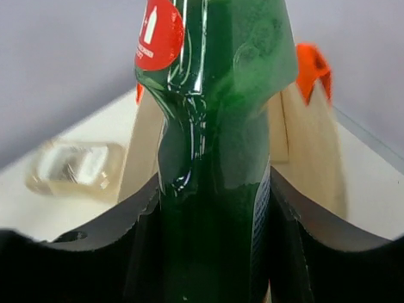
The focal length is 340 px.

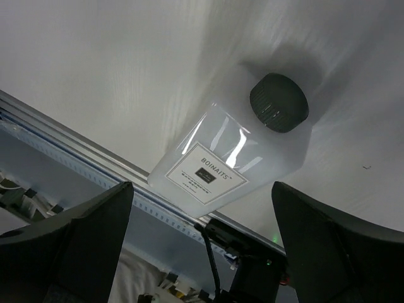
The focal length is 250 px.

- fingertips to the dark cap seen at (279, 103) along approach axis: 26 mm
